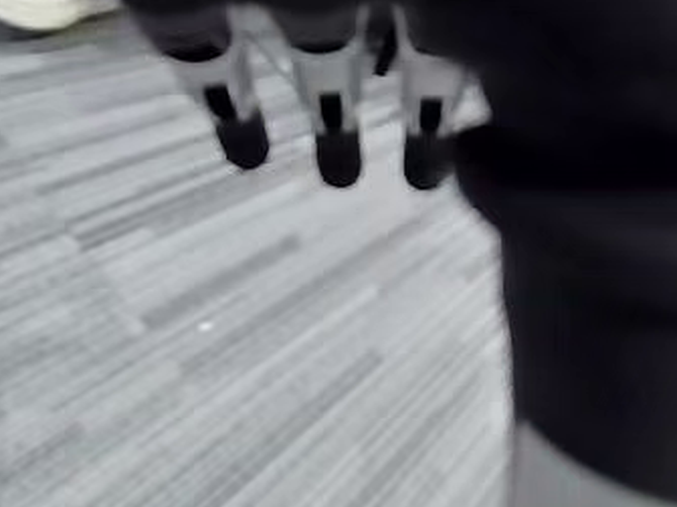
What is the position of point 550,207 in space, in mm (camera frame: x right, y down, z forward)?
(23, -5, 66)

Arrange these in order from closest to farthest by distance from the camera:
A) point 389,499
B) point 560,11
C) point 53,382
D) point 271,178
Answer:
point 560,11
point 53,382
point 389,499
point 271,178

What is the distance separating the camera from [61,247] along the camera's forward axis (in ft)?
1.915

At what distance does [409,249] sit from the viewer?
793mm

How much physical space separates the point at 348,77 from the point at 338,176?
0.045 m

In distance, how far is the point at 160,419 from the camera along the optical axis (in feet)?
1.786

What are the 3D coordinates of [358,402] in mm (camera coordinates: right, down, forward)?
(22, 160, 645)

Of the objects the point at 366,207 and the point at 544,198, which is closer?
the point at 544,198

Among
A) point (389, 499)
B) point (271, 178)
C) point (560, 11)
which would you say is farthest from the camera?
point (271, 178)

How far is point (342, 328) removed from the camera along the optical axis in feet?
2.244

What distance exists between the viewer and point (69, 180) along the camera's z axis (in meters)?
0.621

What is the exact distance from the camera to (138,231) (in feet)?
2.064

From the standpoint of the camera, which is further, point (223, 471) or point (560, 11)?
point (223, 471)

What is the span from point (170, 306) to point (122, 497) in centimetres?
18.4

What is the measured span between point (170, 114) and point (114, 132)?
7.5 centimetres

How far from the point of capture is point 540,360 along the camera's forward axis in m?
0.076

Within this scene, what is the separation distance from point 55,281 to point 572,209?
578 mm

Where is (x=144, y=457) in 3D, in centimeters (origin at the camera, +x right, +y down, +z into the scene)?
(-16.7, 17.7, 52.2)

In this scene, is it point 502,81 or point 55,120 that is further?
point 55,120

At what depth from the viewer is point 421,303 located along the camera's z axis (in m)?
0.758

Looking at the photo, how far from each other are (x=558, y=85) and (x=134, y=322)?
1.861ft

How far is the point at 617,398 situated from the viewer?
7.0cm
